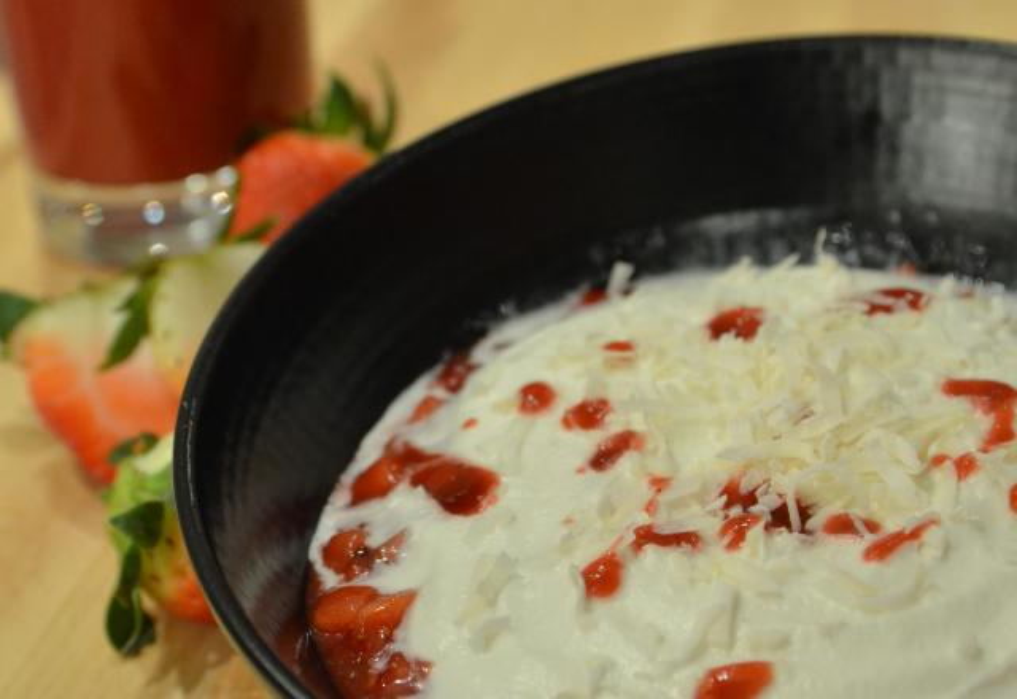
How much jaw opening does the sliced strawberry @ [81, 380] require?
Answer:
Maybe 2.6 centimeters.
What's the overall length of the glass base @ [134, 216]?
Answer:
It's about 4.5 centimeters long.
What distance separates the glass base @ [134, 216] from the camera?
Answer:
Roughly 52.3 centimeters.
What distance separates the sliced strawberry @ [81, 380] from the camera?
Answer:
About 45.6 centimeters.
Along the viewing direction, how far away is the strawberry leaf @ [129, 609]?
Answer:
Its depth is about 40.0 centimeters.
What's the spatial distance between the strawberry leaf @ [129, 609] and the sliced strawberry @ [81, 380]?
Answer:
Roughly 7.2 centimeters.
